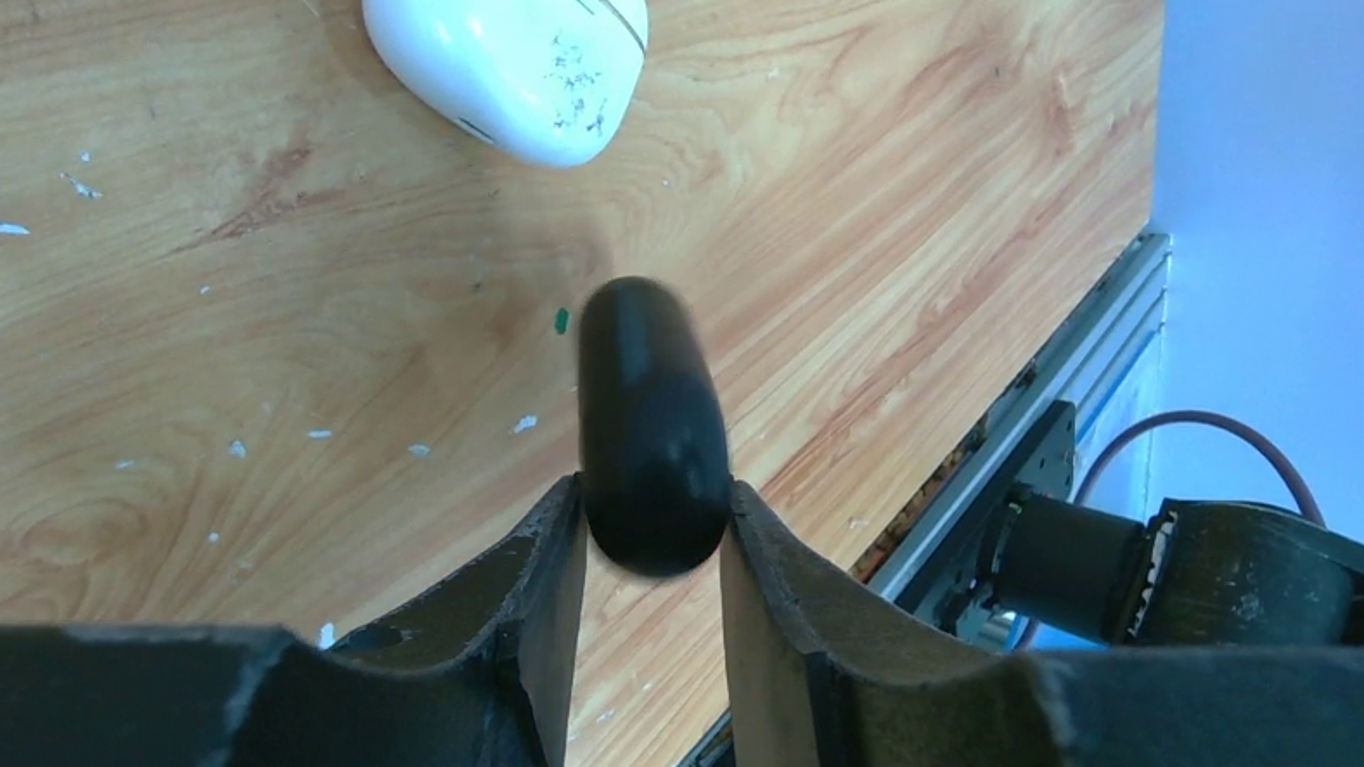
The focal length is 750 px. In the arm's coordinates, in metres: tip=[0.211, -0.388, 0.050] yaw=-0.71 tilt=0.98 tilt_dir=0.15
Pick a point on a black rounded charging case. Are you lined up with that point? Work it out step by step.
Black rounded charging case: pixel (653, 426)
Going straight down, the gripper lands at: (535, 454)
Error right in the image ≈ -0.019 m, after correcting for the viewing angle (in raw pixels, the point is right of the landing spot)
Error up in the image ≈ 0.021 m
Image right, in the arm's axes = (cos(yaw), sin(yaw)) = (cos(-0.71), sin(-0.71)) = (0.758, -0.652)
Image up, in the arm's axes = (-sin(yaw), cos(yaw)) = (0.652, 0.758)
Move = error right · image right + error up · image up = -0.019 · (0.758, -0.652) + 0.021 · (0.652, 0.758) = (-0.001, 0.028) m
New position = tip + move = (0.211, -0.388) + (-0.001, 0.028) = (0.210, -0.360) m
Distance to move = √((-0.001)² + 0.028²) = 0.028 m
Lined up (within 0.02 m)? 0.028 ≥ 0.02, so no
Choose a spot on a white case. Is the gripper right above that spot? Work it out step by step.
White case: pixel (511, 54)
Going straight down, the gripper lands at: (535, 454)
Error right in the image ≈ -0.020 m
Error up in the image ≈ 0.080 m
Image right, in the arm's axes = (cos(yaw), sin(yaw)) = (cos(-0.71), sin(-0.71)) = (0.758, -0.652)
Image up, in the arm's axes = (-sin(yaw), cos(yaw)) = (0.652, 0.758)
Move = error right · image right + error up · image up = -0.020 · (0.758, -0.652) + 0.080 · (0.652, 0.758) = (0.037, 0.074) m
New position = tip + move = (0.211, -0.388) + (0.037, 0.074) = (0.248, -0.314) m
Distance to move = √(0.037² + 0.074²) = 0.083 m
Lined up (within 0.02 m)? 0.083 ≥ 0.02, so no
